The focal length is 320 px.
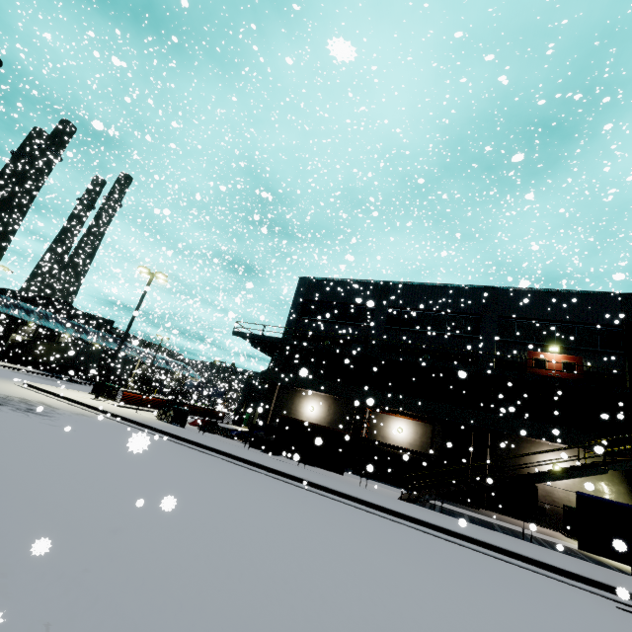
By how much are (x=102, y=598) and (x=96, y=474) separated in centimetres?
504

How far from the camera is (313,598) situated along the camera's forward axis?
4.60 meters

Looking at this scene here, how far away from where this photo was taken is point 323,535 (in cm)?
741

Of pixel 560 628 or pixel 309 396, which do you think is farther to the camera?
pixel 309 396

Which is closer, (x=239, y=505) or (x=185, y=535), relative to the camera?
(x=185, y=535)

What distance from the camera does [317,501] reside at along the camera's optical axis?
420 inches

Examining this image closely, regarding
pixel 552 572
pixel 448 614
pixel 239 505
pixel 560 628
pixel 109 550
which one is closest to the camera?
pixel 109 550

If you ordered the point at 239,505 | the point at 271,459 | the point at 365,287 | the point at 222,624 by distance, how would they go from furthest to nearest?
1. the point at 365,287
2. the point at 271,459
3. the point at 239,505
4. the point at 222,624

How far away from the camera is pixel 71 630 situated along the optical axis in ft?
9.73

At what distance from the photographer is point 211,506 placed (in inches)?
293

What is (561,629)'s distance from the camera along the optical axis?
576 centimetres

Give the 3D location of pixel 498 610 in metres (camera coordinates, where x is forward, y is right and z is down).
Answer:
(5.84, 3.37, 5.45)

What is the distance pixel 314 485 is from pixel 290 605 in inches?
332

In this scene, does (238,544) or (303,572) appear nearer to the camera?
(303,572)

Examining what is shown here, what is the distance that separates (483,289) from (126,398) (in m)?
28.5

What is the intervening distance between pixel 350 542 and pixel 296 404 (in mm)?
18796

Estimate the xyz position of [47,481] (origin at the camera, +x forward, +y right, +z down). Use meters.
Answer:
(6.36, -5.39, 3.33)

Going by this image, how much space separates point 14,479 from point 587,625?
11509 mm

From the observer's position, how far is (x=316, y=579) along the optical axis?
521cm

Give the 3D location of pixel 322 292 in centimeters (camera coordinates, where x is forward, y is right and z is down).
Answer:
(2931, 60, -215)

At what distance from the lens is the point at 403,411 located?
22.2m

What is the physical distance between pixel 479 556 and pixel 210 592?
857cm

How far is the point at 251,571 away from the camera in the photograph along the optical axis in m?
4.91
